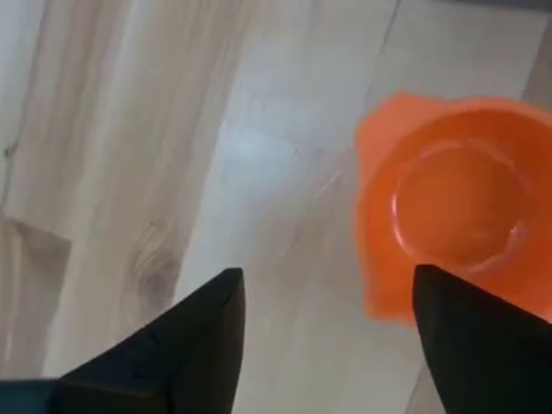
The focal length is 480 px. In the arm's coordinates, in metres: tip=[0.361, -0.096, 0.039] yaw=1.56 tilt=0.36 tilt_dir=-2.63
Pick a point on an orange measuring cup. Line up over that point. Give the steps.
Orange measuring cup: pixel (486, 202)
Spot straight below the gripper: (341, 259)
Gap right in the picture: about 0.043 m
Gap up in the picture: about 0.019 m
Picture right, in the arm's axes = (cos(yaw), sin(yaw)) = (cos(1.56), sin(1.56)) = (0.011, 1.000)
Picture up, in the arm's axes = (-sin(yaw), cos(yaw)) = (-1.000, 0.011)
Move = gap right * picture right + gap up * picture up = 0.043 * (0.011, 1.000) + 0.019 * (-1.000, 0.011) = (-0.019, 0.043) m
New position = tip + move = (0.361, -0.096) + (-0.019, 0.043) = (0.342, -0.053) m
Distance to move = sqrt((-0.019)^2 + 0.043^2) = 0.047 m
Lined up already (within 0.02 m)? 0.047 >= 0.02, so no
